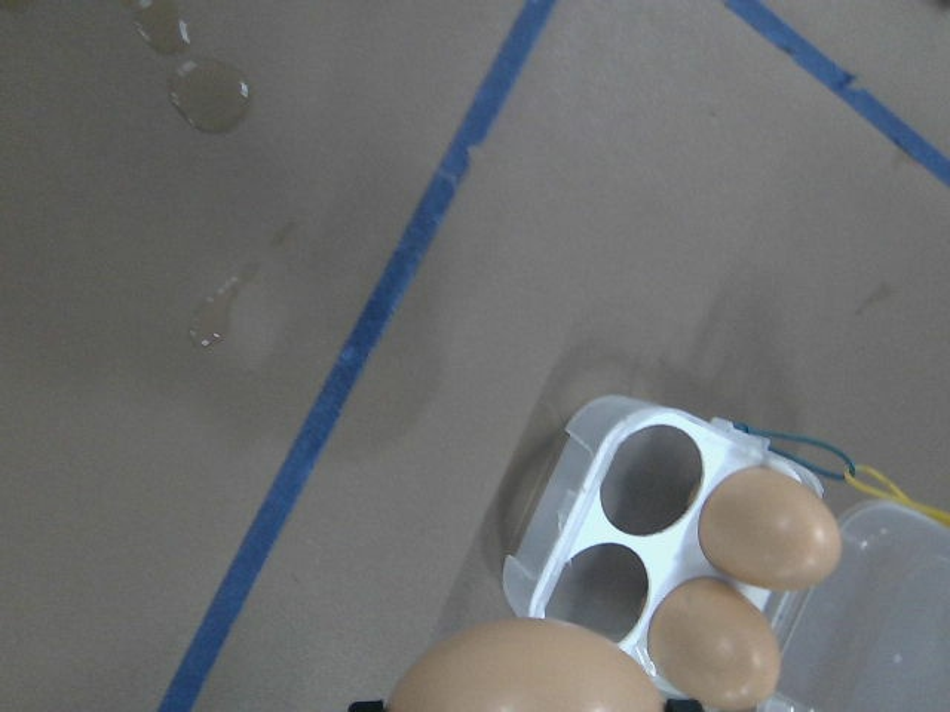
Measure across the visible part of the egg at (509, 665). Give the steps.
Actual size ≈ 4.9 cm
Edges: (413, 665), (637, 665)
Size in pixels = 637 − 413 = 224 px
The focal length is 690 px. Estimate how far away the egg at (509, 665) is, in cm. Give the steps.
Depth = focal length × actual size / size in pixels = 690 × 4.9 / 224 = 15.1 cm
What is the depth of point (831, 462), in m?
0.32
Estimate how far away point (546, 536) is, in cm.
25.7
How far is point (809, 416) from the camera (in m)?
0.31
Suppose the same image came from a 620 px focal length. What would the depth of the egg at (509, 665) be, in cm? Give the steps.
Depth = focal length × actual size / size in pixels = 620 × 4.9 / 224 = 13.6 cm
